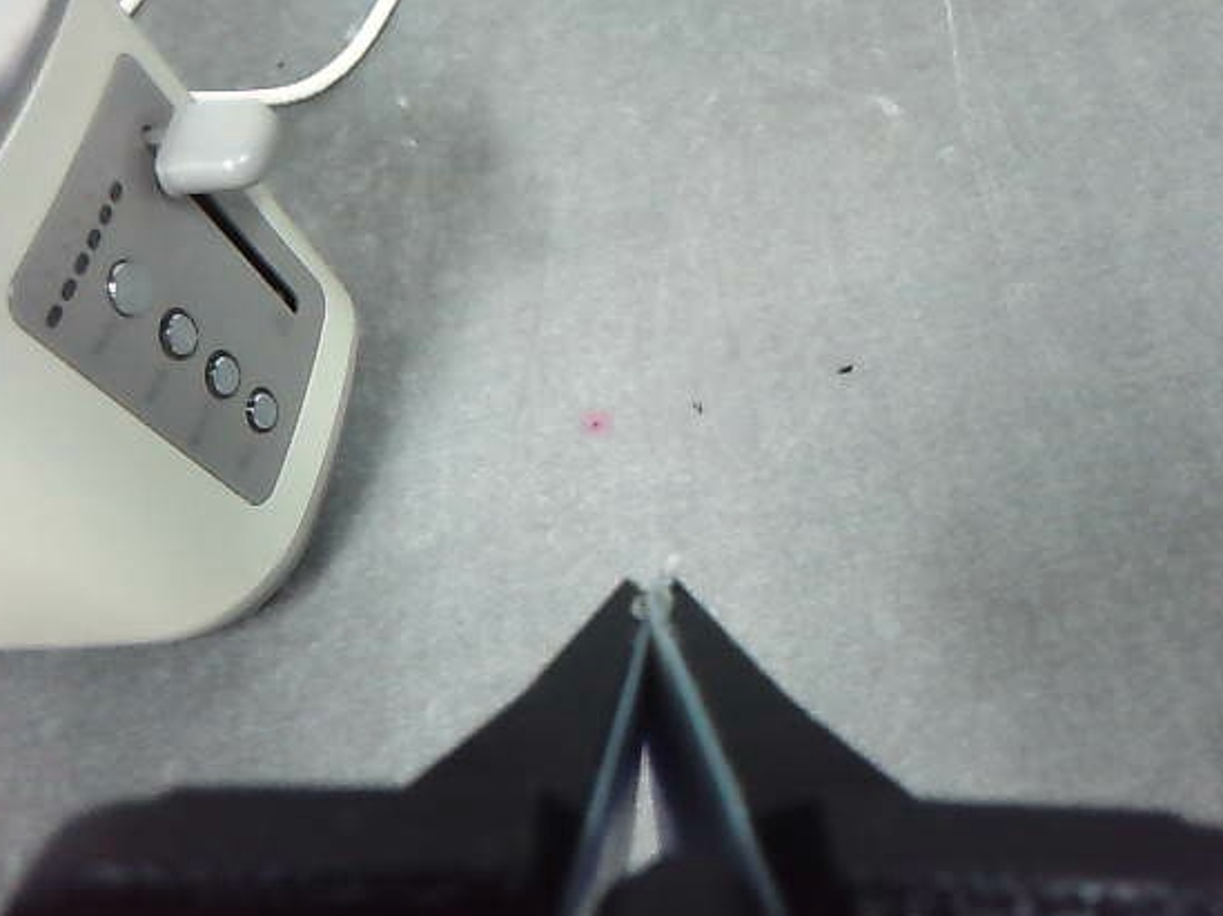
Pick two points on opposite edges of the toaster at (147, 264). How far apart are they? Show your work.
Actual size ≈ 17.5 cm
Edges: (147, 41), (147, 640)
Size in pixels = 640 - 41 = 599 px
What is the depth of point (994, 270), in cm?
35.0
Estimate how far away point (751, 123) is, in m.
0.408
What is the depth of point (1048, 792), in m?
0.268
